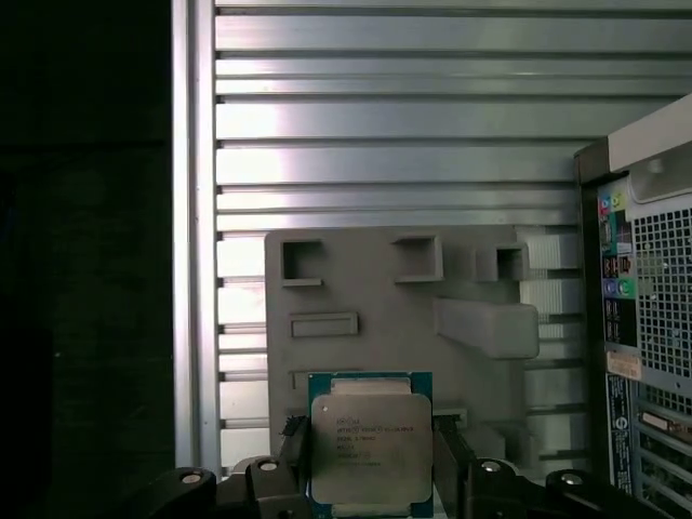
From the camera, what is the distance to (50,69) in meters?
1.184

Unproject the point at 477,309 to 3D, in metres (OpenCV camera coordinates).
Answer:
(0.078, 0.026, 0.250)

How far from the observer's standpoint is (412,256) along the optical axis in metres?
0.366

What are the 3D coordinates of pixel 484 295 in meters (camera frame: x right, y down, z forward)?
(0.121, 0.026, 0.369)

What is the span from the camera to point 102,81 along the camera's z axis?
118.3 centimetres

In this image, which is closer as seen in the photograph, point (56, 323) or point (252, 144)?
point (252, 144)

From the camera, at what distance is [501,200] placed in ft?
1.242

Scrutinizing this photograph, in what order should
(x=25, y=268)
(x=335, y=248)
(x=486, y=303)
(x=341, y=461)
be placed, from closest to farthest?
1. (x=341, y=461)
2. (x=486, y=303)
3. (x=335, y=248)
4. (x=25, y=268)

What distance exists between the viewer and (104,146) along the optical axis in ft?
3.868

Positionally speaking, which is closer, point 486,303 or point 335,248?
point 486,303

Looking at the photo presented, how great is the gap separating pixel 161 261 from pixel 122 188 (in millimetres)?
229

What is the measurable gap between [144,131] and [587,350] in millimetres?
1208

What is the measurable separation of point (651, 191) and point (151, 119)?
1.215m

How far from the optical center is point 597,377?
359 mm

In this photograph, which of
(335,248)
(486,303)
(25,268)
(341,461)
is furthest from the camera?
(25,268)

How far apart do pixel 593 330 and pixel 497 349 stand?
18.8 centimetres

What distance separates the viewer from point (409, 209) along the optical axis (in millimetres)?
375

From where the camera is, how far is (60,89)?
1181 mm

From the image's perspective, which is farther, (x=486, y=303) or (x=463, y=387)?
(x=463, y=387)

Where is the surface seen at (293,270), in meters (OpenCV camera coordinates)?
(-0.043, 0.005, 0.362)

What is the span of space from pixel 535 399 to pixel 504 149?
0.728 feet

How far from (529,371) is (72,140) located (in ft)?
4.244

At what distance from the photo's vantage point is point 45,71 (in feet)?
3.883
